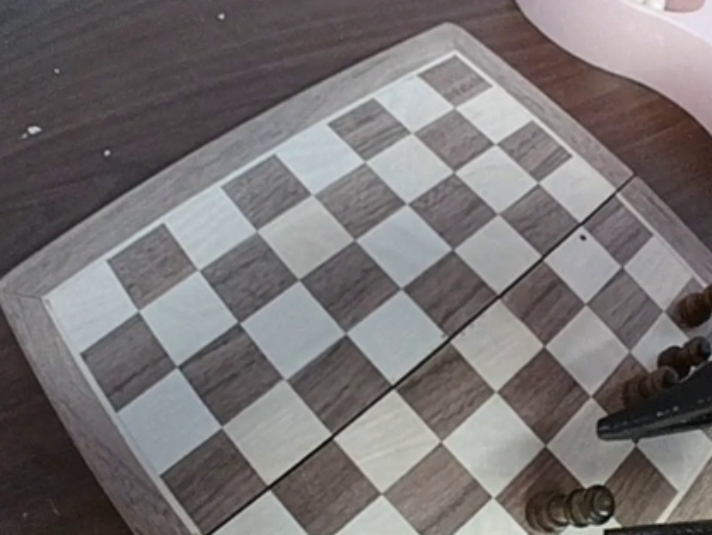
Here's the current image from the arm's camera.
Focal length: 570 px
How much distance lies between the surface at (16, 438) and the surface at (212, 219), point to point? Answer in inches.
5.3

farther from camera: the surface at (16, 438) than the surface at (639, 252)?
nope

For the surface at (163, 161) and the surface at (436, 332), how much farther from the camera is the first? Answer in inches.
2.3

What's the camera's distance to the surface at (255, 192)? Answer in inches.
10.1

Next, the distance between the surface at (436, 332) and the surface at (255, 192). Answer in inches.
4.0

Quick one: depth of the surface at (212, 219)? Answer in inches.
9.8

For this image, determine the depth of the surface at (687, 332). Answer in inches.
9.5

